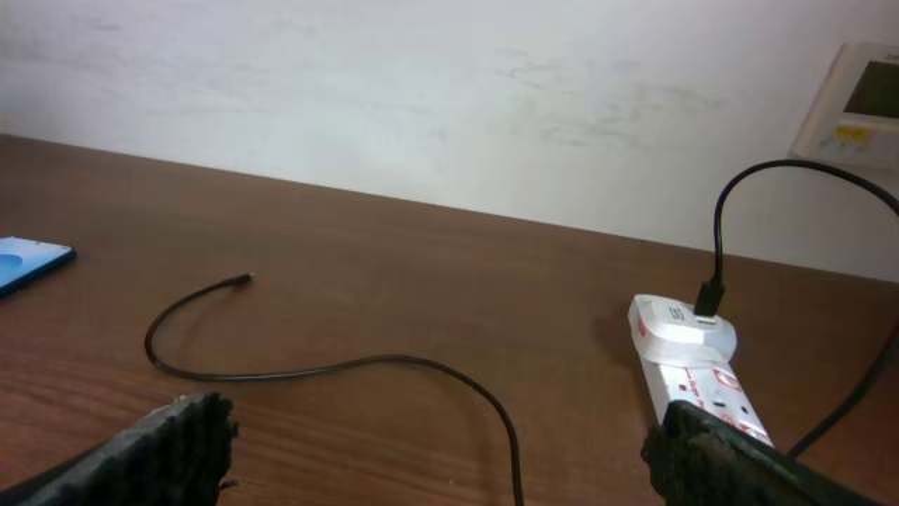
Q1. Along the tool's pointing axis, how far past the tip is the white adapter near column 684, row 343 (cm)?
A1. 20.6

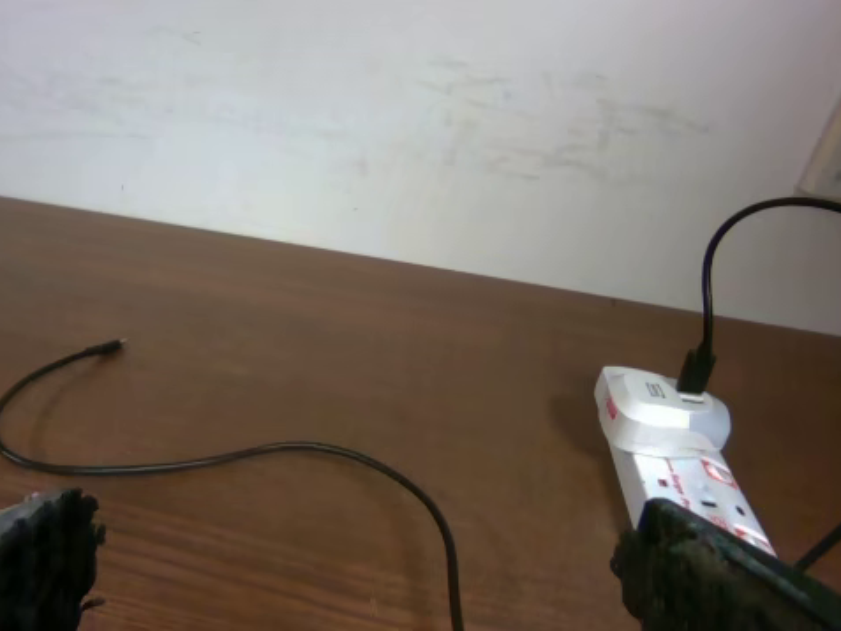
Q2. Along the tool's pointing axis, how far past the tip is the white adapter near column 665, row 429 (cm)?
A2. 20.8

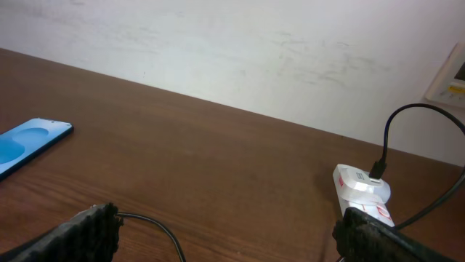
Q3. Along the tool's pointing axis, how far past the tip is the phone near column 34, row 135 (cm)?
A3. 25.8

